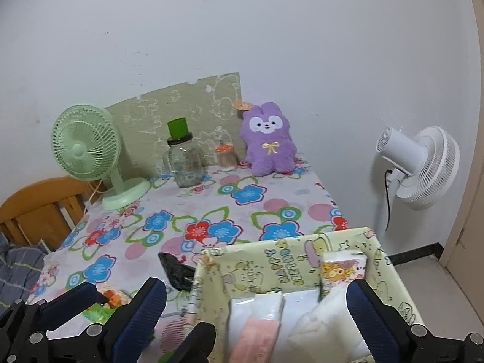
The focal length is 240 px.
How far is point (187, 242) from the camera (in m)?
0.429
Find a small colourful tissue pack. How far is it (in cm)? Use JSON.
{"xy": [341, 266], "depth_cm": 23.4}
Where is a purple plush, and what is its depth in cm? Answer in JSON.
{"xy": [265, 129], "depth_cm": 59.6}
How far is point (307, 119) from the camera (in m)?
0.687
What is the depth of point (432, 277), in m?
1.019
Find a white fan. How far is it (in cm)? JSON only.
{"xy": [425, 161], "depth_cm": 55.7}
